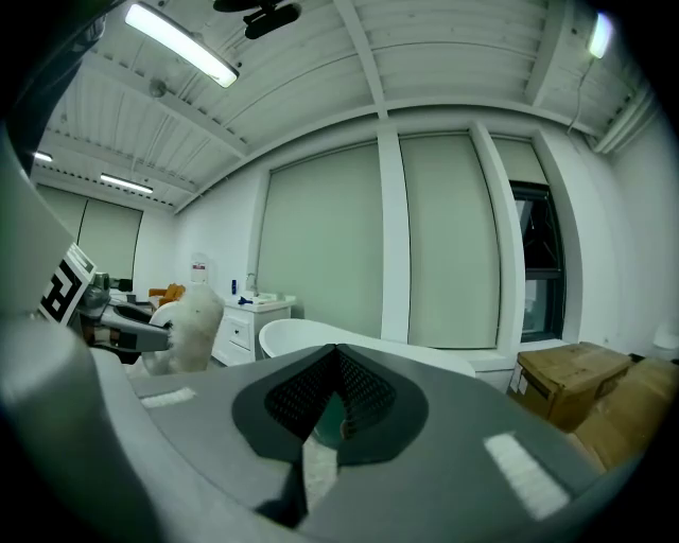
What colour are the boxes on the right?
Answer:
The boxes on the right are brown.
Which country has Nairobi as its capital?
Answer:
Kenya
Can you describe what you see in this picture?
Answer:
I see a white room with large covered windows, a white tub, a white cabinet, cardboard boxes on the right and my gripper in the foreground.
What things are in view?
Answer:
Gripper, tub, cabinet, cardboard boxes, windows, ceiling lights
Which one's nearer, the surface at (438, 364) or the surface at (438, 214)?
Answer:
the surface at (438, 364)
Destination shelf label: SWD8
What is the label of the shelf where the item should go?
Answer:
SWD8
